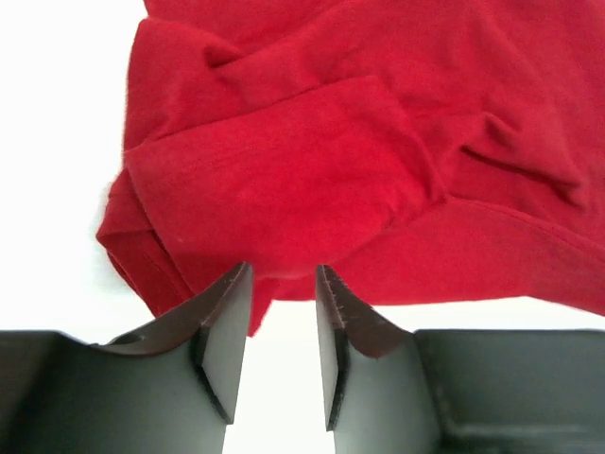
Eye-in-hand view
The depth gap between point <141, 98> and the farther point <400, 66> is 8.3 centimeters.
The depth gap between point <182, 127> and the farther point <315, 109> is 4.6 centimeters.
The depth gap between point <192, 376> and the farther point <478, 111> is 23.0 centimeters.
As the crow flies, point <141, 98> to point <478, 111> is 25.2 centimeters.
From the lens, point <382, 310> is about 33.5 centimeters away.
